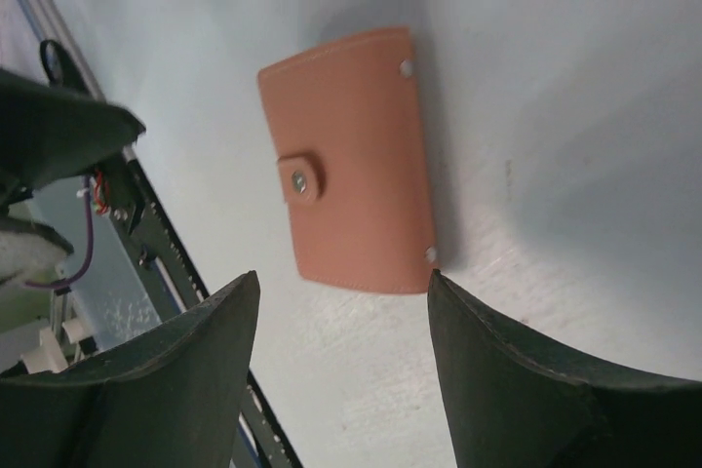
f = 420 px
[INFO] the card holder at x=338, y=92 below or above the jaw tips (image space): above
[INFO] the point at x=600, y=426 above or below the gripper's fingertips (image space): below
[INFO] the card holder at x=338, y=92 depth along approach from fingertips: 66 mm
